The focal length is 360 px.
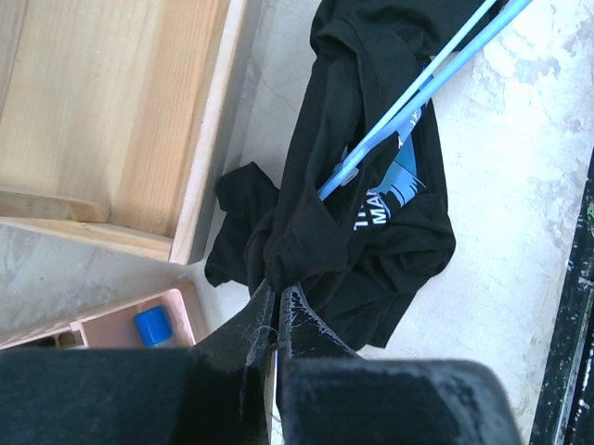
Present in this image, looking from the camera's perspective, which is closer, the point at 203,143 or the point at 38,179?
the point at 203,143

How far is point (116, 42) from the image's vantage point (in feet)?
1.151

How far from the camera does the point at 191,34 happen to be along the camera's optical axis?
13.85 inches

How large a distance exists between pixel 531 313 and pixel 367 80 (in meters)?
0.294

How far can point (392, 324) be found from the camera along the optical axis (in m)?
0.349

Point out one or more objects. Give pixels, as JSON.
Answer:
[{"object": "hanger", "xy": [418, 87]}]

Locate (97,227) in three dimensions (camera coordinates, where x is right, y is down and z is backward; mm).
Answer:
(-173, 2, -304)

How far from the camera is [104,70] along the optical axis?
1.149 ft

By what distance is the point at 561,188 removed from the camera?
36.4 cm

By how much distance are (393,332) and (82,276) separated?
1.032ft

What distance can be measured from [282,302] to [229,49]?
26.4 centimetres

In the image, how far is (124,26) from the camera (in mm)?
351

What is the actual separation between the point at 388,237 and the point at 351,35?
0.518ft

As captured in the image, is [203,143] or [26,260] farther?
[26,260]

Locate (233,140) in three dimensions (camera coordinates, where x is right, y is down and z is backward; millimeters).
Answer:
(-68, -84, -358)

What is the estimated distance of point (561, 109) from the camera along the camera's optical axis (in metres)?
0.364

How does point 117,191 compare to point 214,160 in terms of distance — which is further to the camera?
point 117,191

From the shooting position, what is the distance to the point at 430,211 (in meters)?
0.306
